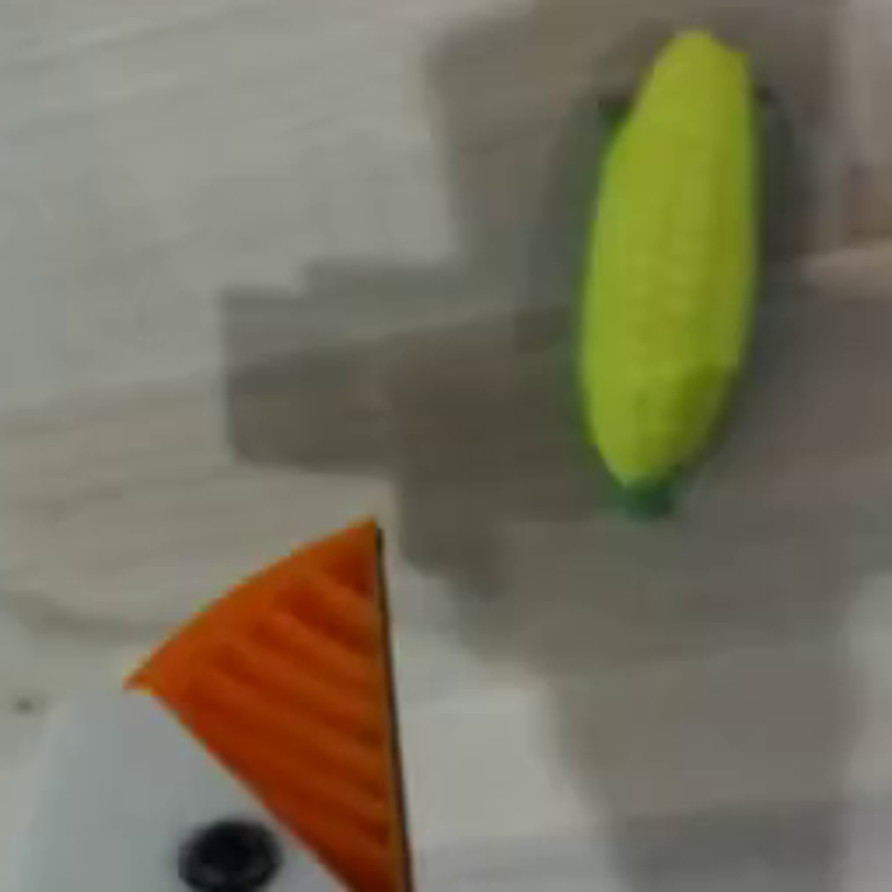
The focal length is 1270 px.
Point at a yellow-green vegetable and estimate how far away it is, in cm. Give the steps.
Position in the image: (669, 278)
Edges: (638, 509), (705, 35)
Size in the image = √((705 − 638)² + (509 − 35)²) = 479 px
Real size ≈ 9.1 cm
Distance = focal length × real size ÷ size in the image = 1270 × 9.1 ÷ 479 = 24.1 cm
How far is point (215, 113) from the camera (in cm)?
27.4
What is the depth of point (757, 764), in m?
0.314
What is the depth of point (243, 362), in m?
0.291
